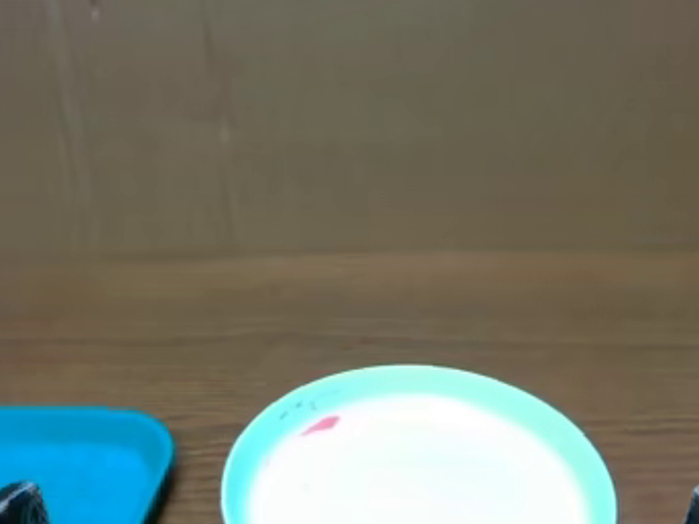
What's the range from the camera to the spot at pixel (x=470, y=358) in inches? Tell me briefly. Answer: 18.1 inches, roughly.
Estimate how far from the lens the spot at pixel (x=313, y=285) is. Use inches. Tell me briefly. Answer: 22.7 inches from the camera.
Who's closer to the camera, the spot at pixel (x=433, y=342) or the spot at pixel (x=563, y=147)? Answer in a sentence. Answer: The spot at pixel (x=433, y=342) is in front.
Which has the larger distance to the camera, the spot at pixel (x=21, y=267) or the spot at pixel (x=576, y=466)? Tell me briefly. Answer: Probably the spot at pixel (x=21, y=267).
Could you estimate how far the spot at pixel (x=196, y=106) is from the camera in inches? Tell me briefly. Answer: Depth: 23.7 inches.
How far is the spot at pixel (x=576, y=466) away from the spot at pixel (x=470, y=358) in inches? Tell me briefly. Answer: Around 5.6 inches.
